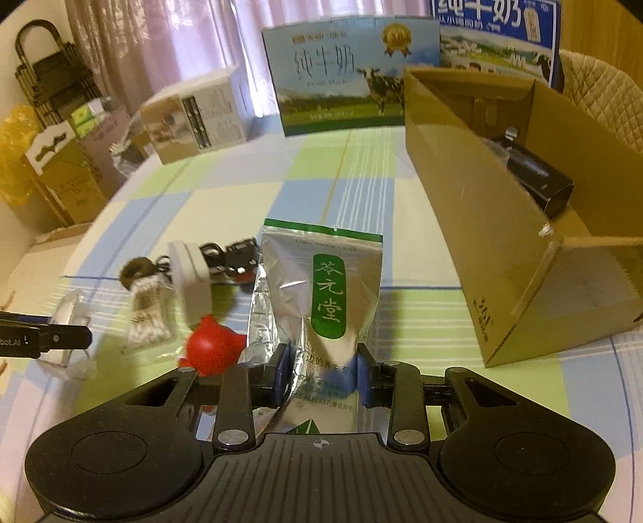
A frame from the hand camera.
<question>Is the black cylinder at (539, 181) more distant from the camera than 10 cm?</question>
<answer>yes</answer>
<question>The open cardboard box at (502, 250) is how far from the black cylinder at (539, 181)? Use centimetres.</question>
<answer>My estimate is 19.1 cm.</answer>
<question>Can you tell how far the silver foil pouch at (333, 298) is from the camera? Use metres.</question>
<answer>It's roughly 0.133 m from the lens.</answer>
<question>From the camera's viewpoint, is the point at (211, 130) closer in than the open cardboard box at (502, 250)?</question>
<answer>no</answer>
